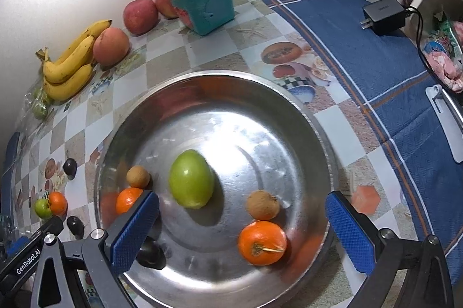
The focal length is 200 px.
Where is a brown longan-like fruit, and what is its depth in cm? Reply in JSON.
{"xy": [262, 205], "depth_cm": 14.5}
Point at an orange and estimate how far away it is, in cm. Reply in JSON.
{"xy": [262, 242], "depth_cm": 12.5}
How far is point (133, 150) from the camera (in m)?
0.199
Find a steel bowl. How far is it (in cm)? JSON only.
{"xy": [305, 121], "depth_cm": 15.6}
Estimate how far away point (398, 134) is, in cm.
16.4
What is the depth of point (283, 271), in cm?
12.8
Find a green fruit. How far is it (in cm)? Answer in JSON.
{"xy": [191, 179], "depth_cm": 14.9}
